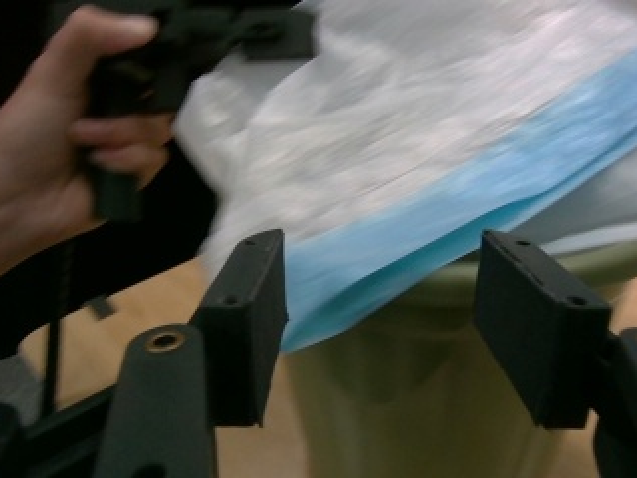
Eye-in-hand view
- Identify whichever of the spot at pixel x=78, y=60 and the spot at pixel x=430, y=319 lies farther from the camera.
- the spot at pixel x=78, y=60
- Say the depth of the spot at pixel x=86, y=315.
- approx. 472 millimetres
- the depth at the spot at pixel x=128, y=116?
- approx. 228 millimetres
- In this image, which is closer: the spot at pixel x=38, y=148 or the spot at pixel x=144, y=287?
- the spot at pixel x=38, y=148
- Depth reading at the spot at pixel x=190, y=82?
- approx. 226 millimetres
